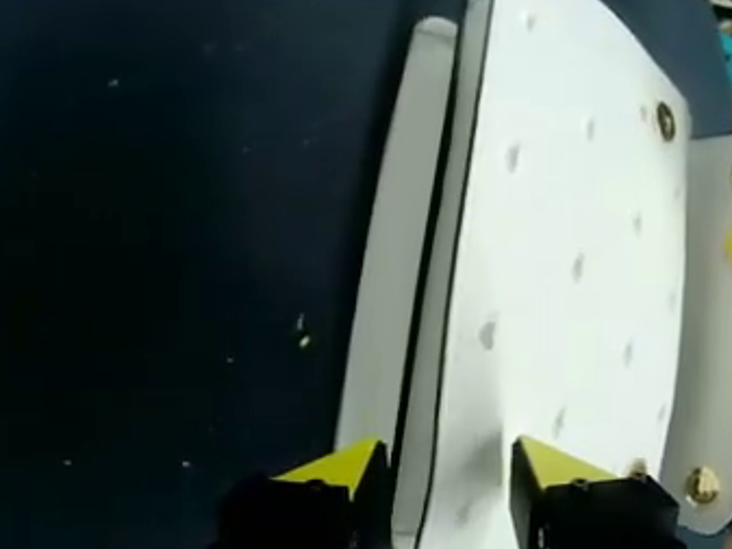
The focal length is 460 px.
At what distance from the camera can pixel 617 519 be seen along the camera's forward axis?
66 millimetres

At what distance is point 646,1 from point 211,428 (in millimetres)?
446

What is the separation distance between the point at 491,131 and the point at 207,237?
8.6cm

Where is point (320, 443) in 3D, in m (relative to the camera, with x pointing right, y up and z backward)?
(-0.016, -0.055, -0.145)

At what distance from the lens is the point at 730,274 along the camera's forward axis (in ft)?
0.505

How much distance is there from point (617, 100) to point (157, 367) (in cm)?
17.9

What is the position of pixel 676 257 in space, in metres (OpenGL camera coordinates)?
(0.130, 0.007, -0.163)

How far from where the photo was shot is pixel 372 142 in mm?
161

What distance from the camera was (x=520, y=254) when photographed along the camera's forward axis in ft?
0.388

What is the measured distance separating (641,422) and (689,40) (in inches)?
17.25

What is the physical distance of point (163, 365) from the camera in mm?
123

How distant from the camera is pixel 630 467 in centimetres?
14.7

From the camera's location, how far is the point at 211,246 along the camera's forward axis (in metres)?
0.132

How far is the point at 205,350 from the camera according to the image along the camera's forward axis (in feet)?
0.425

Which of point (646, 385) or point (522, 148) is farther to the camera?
point (646, 385)

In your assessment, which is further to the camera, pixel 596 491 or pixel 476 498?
pixel 476 498

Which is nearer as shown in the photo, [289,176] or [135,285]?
[135,285]
